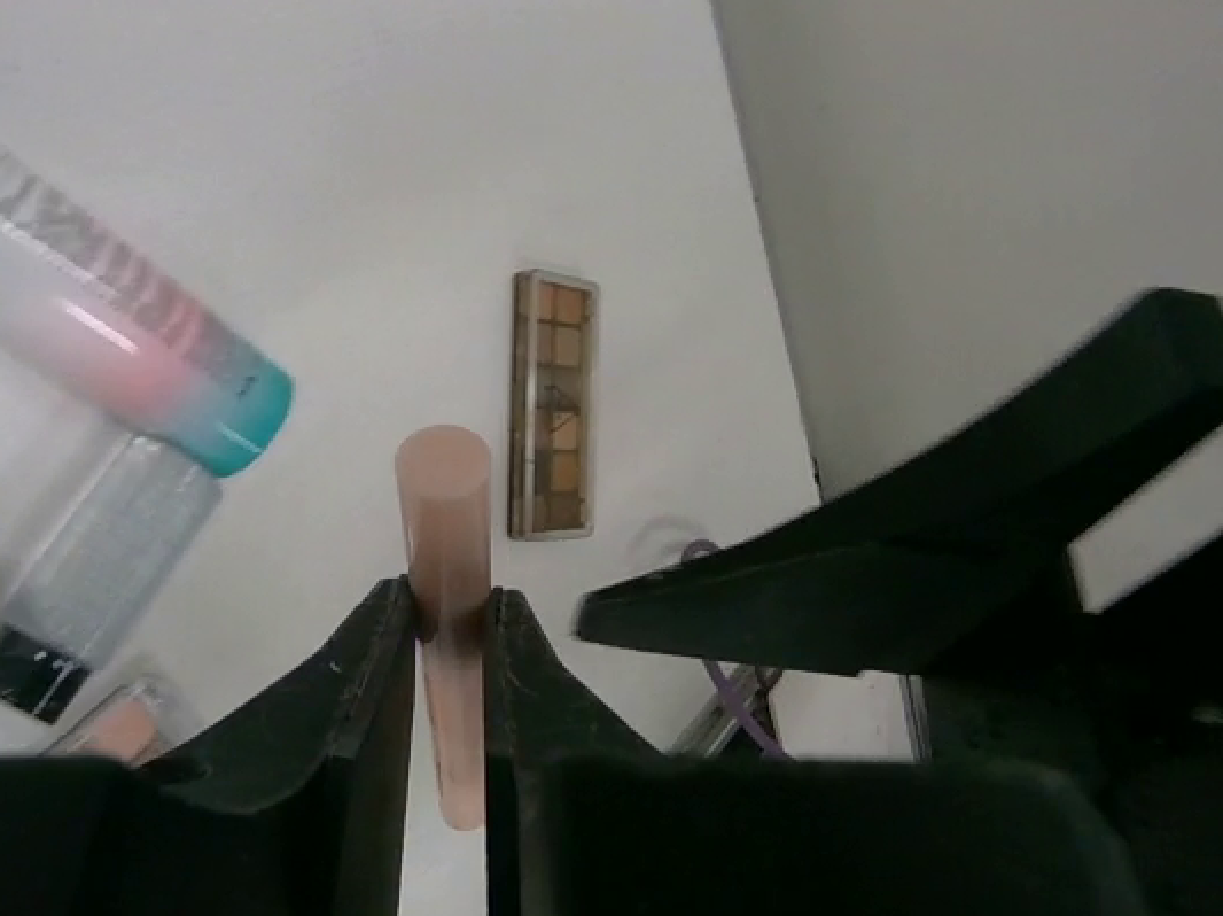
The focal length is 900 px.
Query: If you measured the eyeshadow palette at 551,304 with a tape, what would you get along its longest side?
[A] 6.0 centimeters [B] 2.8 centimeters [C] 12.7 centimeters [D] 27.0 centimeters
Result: C
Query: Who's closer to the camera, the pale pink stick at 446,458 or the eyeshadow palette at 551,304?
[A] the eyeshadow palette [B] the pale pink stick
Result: B
